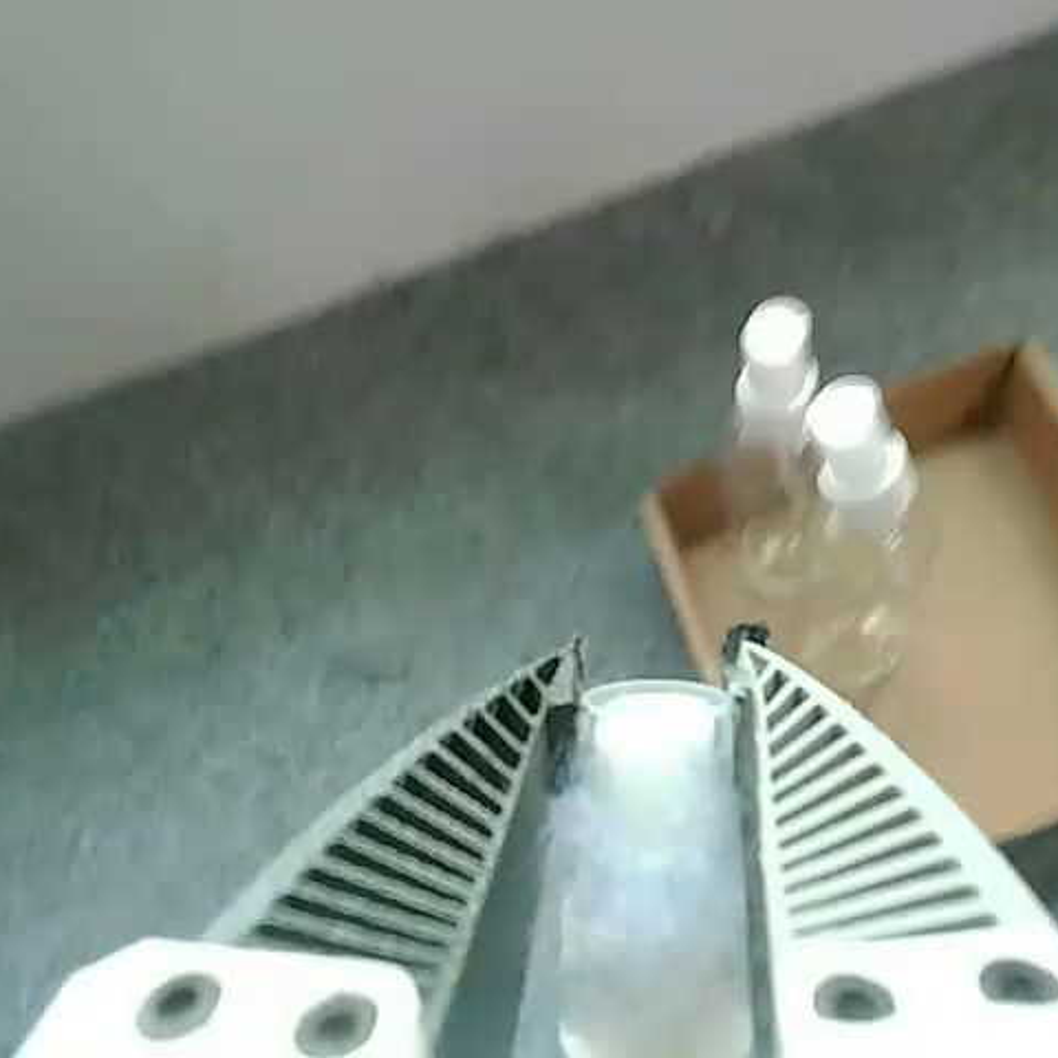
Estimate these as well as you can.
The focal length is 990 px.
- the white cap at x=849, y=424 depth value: 25.3 cm
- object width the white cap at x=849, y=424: 1.9 cm
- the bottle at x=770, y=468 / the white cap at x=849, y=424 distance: 6.2 cm
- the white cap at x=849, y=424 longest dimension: 2.8 cm
